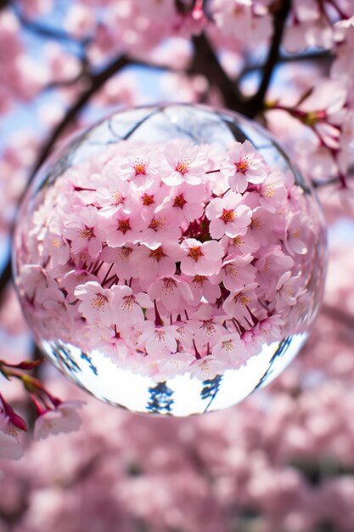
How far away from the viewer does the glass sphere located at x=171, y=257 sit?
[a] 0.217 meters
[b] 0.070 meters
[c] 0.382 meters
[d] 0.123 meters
a
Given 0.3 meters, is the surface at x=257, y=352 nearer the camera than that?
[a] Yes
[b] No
a
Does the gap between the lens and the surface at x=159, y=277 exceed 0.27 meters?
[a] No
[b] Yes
a
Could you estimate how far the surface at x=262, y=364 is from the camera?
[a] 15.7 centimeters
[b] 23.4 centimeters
b
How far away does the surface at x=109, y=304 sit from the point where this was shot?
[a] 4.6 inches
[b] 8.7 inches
b
